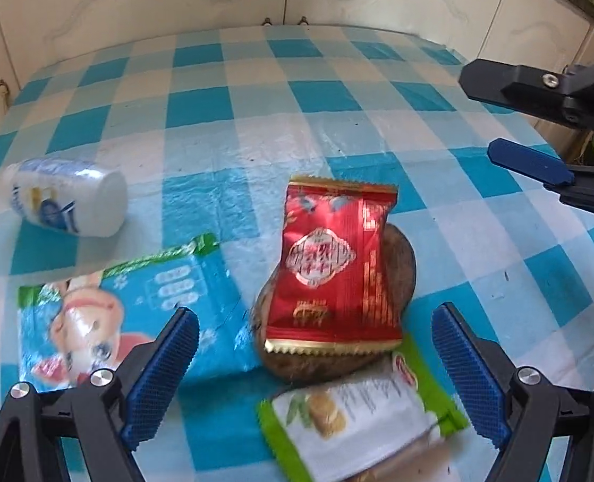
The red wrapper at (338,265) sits 0.126 meters from the camera.
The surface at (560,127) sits 0.796 meters from the camera.
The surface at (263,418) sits 0.120 meters from the camera.
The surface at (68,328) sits 0.122 meters from the camera.
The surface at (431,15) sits 0.409 meters from the camera.
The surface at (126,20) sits 0.302 meters from the camera.
